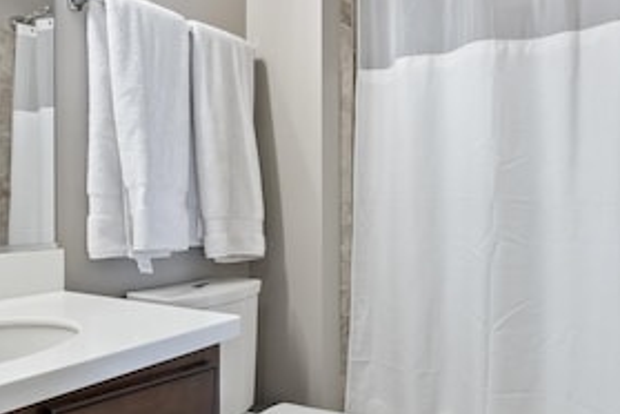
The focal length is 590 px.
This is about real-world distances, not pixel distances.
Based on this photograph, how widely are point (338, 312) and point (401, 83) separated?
81cm

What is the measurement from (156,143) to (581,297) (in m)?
1.26

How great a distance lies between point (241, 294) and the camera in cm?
173

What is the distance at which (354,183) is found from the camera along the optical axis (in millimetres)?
2029

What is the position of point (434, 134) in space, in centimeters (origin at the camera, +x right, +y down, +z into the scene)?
(41, -24, 190)

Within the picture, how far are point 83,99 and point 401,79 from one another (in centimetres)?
100

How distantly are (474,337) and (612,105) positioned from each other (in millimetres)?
787

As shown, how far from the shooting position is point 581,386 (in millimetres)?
1663

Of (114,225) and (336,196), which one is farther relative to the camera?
(336,196)

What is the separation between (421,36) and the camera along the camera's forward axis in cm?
193

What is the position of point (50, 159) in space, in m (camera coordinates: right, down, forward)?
(-0.64, -0.12, 1.44)

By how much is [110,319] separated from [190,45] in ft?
2.87

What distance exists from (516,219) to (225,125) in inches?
36.1

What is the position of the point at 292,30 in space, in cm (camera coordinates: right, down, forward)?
(-6, -59, 195)

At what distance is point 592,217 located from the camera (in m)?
1.63

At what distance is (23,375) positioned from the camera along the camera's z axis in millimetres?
782

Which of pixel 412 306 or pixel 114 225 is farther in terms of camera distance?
pixel 412 306

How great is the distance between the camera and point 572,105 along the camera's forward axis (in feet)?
5.47

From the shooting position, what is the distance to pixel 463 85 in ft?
6.00

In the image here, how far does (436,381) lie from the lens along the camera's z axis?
75.0 inches
